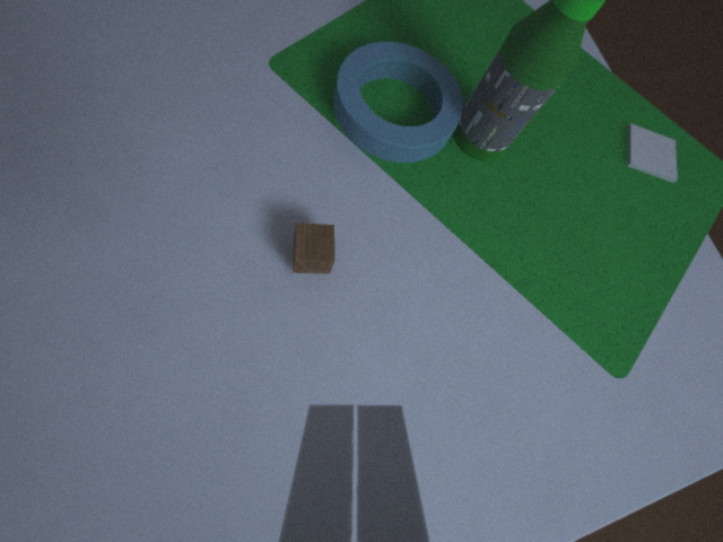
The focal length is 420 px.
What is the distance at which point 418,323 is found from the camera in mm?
323

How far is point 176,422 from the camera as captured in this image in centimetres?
26.7

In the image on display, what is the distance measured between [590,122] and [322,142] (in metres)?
0.285

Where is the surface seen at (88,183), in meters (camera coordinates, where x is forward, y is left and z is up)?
(0.310, 0.200, 0.064)

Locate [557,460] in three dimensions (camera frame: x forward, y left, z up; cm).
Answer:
(30.8, -14.3, -13.8)

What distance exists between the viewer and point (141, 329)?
282 mm

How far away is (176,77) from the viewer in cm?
35.8

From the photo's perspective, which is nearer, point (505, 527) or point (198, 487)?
point (198, 487)

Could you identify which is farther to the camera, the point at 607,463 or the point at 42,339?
the point at 607,463

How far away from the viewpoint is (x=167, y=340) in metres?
0.283

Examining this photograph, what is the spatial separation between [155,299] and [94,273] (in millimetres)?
45

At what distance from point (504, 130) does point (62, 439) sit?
38.2 cm

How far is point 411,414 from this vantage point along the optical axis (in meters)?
0.298

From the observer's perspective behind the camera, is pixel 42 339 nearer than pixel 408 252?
Yes

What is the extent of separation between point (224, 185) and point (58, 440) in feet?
0.656

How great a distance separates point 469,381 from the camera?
315 mm

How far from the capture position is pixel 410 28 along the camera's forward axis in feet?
1.427

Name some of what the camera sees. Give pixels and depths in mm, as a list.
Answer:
- tile (651,153): 434 mm
- block (313,248): 297 mm
- bottle (523,76): 304 mm
